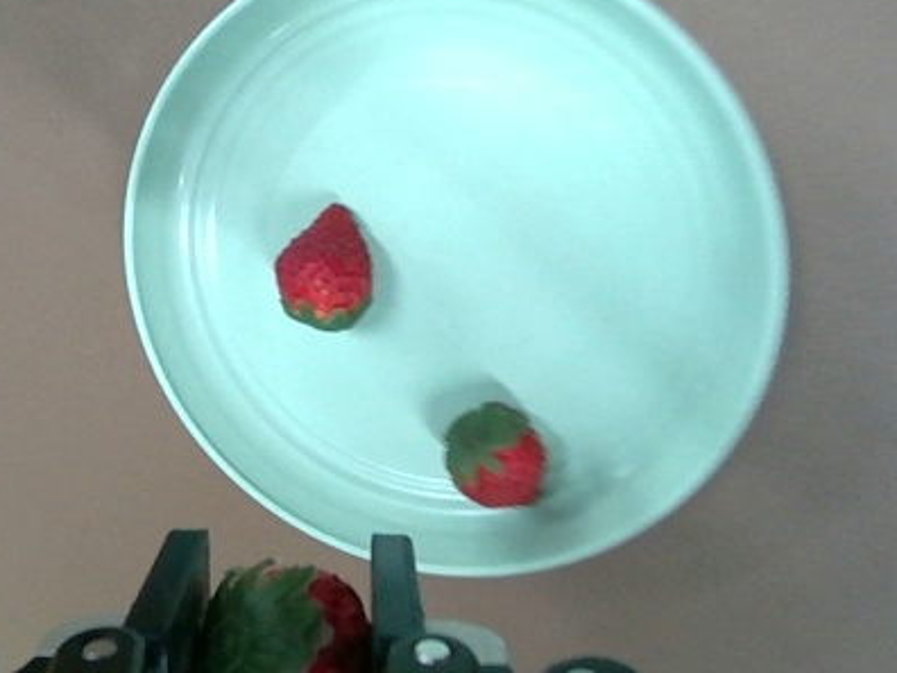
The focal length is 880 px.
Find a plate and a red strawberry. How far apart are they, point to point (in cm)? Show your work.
Plate: pixel (549, 166), depth: about 26.2 cm
Red strawberry: pixel (282, 658), depth: about 13.0 cm
Difference in the image plane: about 11.5 cm
Depth difference = 26.2 - 13.0 = 13.2 cm
Total distance = sqrt(difference in the image plane^2 + depth difference^2) = sqrt(11.5^2 + 13.2^2) = 17.5 cm
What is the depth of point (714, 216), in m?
0.245
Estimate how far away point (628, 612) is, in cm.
30.4
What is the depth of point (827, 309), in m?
0.256
